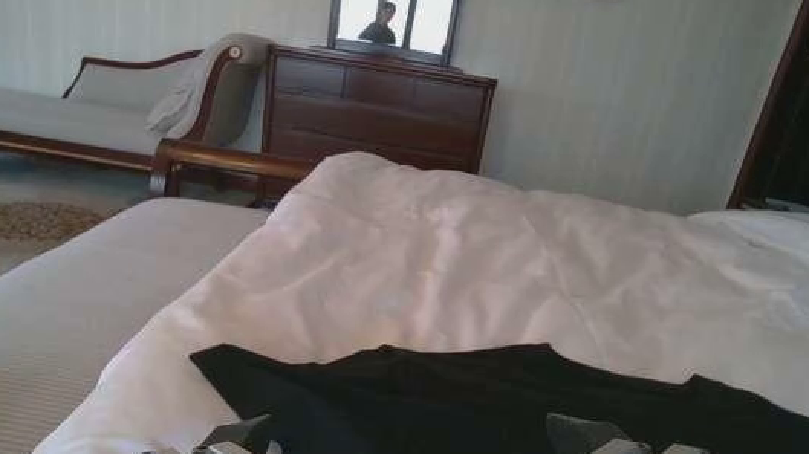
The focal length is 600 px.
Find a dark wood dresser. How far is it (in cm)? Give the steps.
Location: (334, 101)
Edge pixels: (266, 103), (487, 117)
Apparent size = √((487 - 266)² + (117 - 103)²) = 221 px
Real size ≈ 114.4 cm
Depth = focal length · real size / apparent size = 600 · 114.4 / 221 = 310.6 cm
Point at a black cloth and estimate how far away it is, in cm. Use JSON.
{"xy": [387, 411], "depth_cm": 49.1}
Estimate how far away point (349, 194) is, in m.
1.255
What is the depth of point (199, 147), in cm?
174.1
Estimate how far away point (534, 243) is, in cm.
105.9
